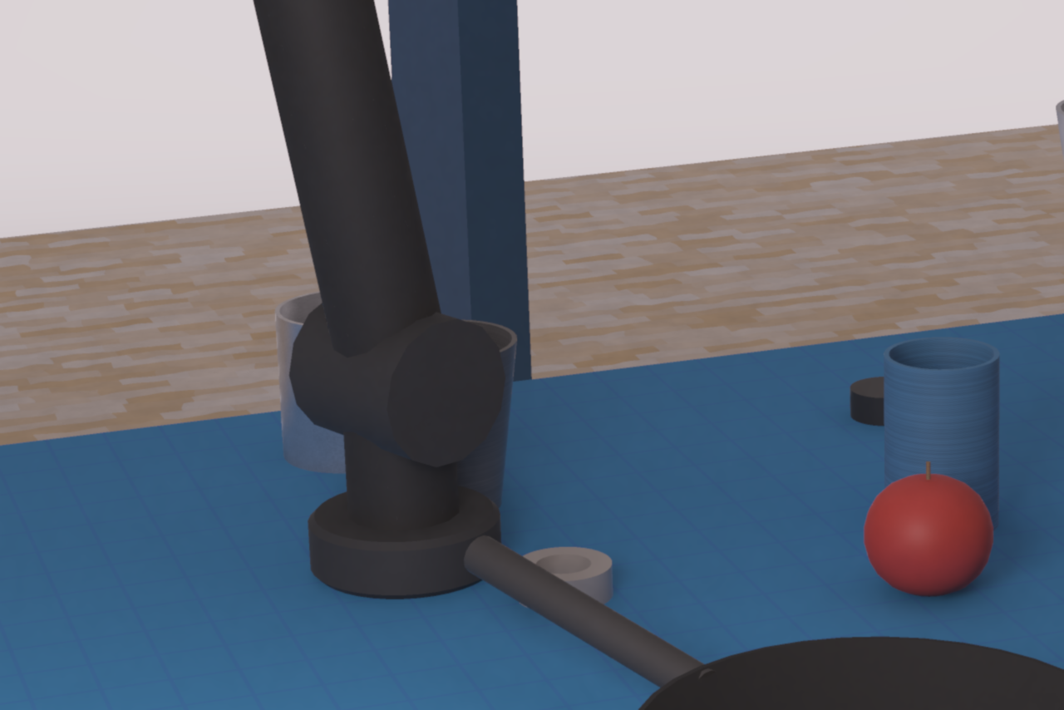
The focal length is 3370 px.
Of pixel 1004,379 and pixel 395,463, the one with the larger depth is pixel 1004,379.
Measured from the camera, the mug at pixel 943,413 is 2.0 m away.
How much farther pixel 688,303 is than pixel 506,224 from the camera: 1.3 m.
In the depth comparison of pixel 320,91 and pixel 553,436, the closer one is pixel 320,91.
